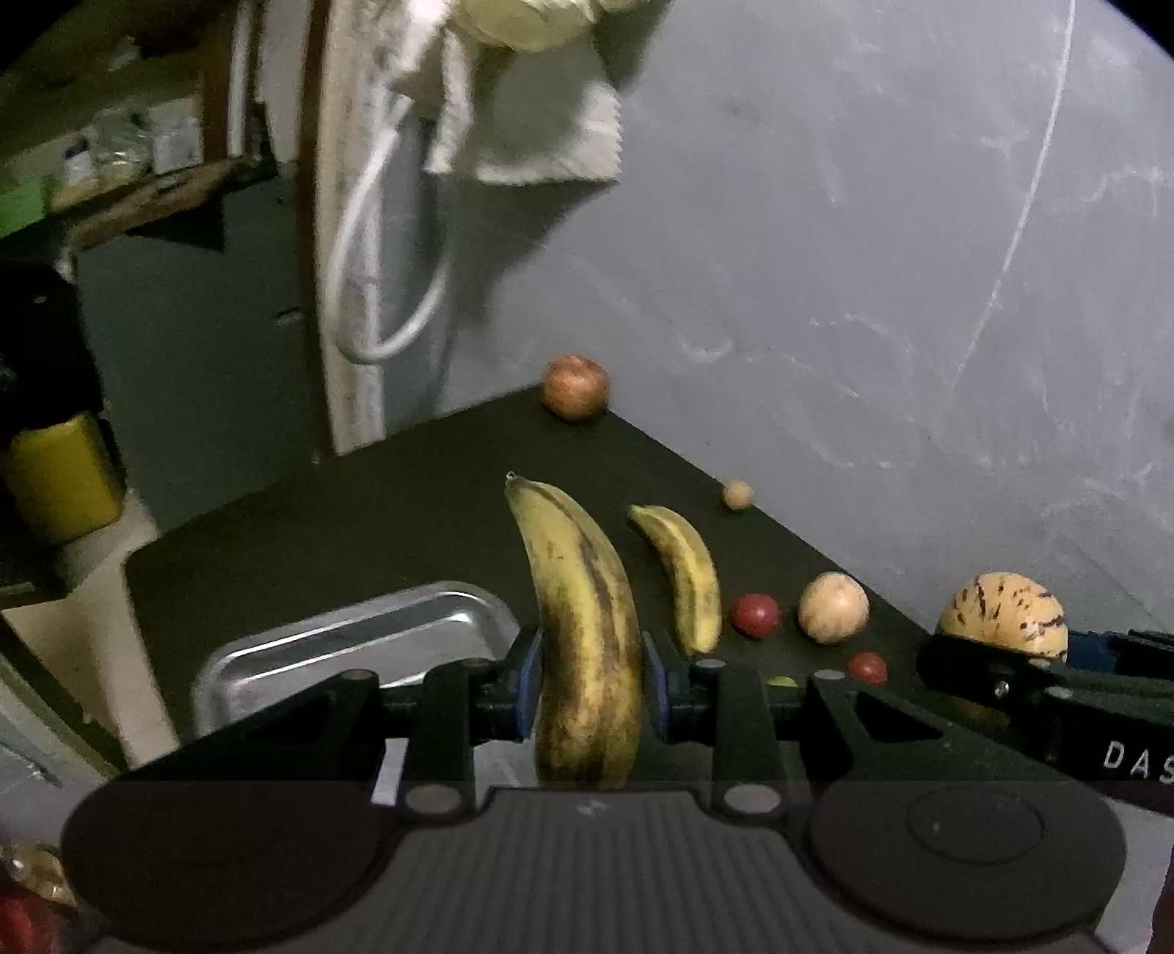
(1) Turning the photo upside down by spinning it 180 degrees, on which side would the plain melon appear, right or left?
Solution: Left
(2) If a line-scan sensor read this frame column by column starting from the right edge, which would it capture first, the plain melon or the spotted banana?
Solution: The plain melon
